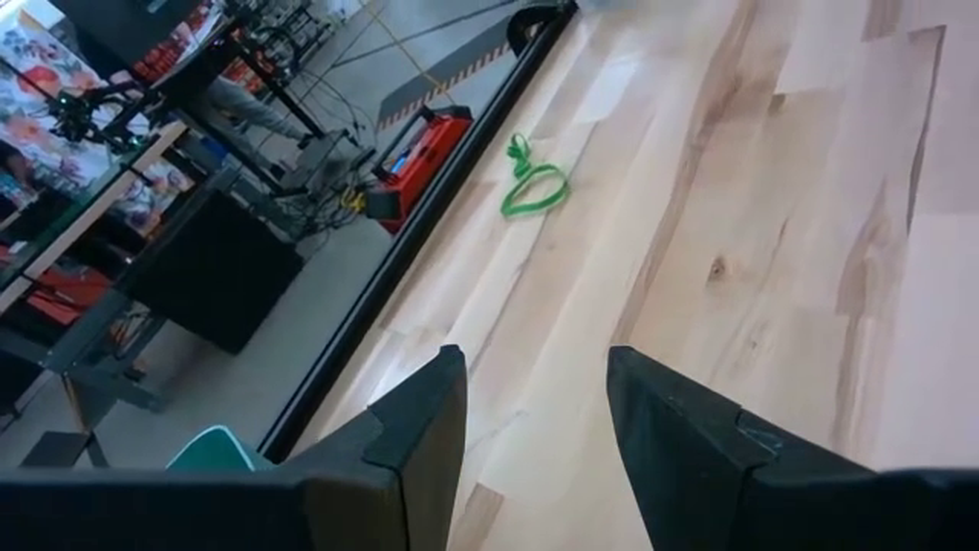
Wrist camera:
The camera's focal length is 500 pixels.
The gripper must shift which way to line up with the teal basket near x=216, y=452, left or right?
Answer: To line up with the teal basket near x=216, y=452, the gripper must shift left.
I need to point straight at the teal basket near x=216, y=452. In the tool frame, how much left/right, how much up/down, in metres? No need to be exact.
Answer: To line the gripper up with the teal basket near x=216, y=452 in its own frame, it should move 0.20 m left and 0.16 m down.
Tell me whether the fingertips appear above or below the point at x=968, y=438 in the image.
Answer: The fingertips appear above the point at x=968, y=438 in the image.
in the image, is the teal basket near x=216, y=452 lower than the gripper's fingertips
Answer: Yes.
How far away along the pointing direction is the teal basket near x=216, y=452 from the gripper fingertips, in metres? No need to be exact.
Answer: In the gripper's forward direction, the gap from the tips to the teal basket near x=216, y=452 measures 0.17 m.
